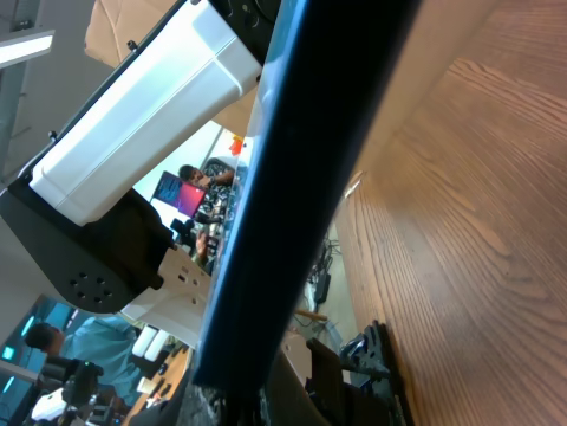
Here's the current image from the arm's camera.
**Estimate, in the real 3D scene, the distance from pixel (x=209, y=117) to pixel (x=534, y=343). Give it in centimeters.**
36.9 cm.

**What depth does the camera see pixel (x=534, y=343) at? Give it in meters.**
0.383 m.

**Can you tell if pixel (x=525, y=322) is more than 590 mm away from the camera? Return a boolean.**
False

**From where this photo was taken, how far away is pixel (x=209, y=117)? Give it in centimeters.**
23.6 cm.

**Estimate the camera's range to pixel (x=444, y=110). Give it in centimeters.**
72.1 cm.

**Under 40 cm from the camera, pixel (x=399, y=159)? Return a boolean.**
False

